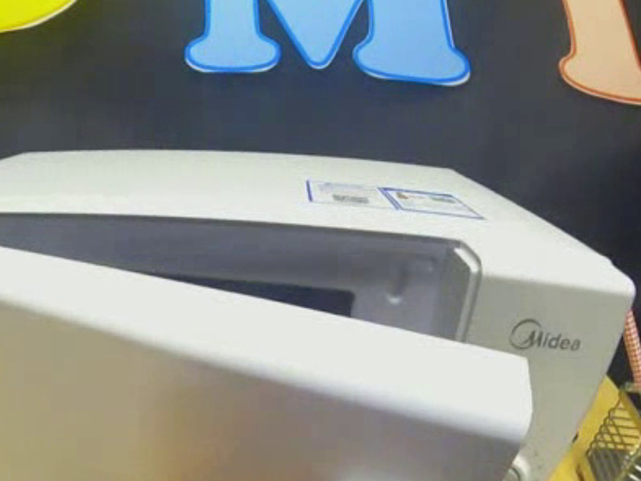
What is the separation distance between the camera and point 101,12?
23.88 inches

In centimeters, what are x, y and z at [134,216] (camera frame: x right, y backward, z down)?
(-6.9, -19.5, -1.2)

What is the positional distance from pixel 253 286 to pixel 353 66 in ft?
1.71

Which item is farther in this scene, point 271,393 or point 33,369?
point 33,369

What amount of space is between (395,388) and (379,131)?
59.2 cm

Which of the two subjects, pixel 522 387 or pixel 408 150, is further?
pixel 408 150

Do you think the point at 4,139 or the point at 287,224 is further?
the point at 4,139

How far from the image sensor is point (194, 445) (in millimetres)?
122

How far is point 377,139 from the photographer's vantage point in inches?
26.18

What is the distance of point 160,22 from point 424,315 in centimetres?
58.8

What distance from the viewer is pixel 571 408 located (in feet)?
0.67

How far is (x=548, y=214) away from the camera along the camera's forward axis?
0.66 m

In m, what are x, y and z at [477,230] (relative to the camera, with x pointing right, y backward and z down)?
(0.067, -0.222, -0.007)

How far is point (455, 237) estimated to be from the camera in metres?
0.20

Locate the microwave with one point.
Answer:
(327,269)

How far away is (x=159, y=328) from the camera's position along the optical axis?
0.392 feet

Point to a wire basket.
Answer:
(640,452)

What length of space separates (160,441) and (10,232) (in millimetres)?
134

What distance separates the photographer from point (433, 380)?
10.9 cm
